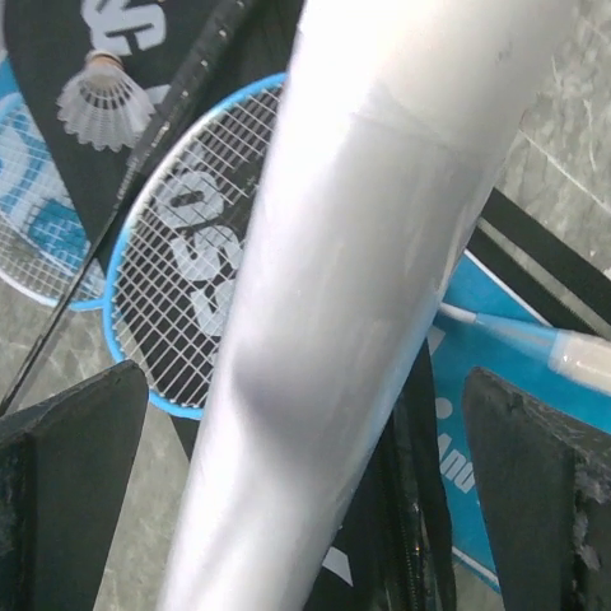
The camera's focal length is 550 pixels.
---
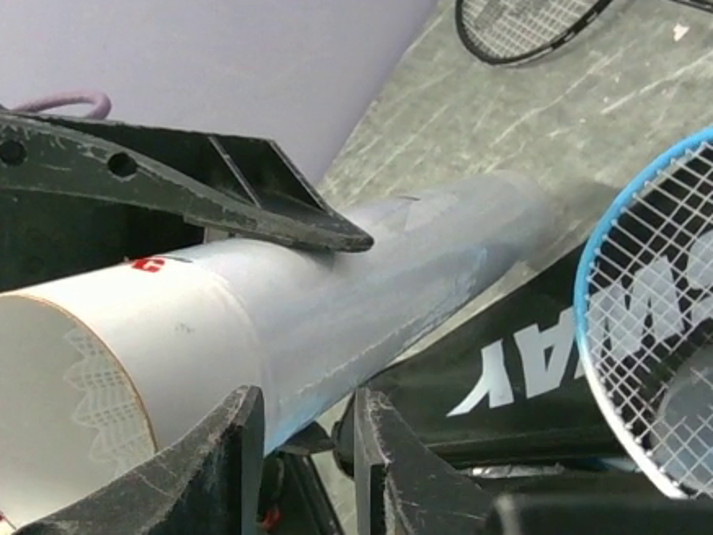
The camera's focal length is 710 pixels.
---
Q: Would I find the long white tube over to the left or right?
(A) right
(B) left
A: (B)
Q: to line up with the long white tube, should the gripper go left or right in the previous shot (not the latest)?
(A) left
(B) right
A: (B)
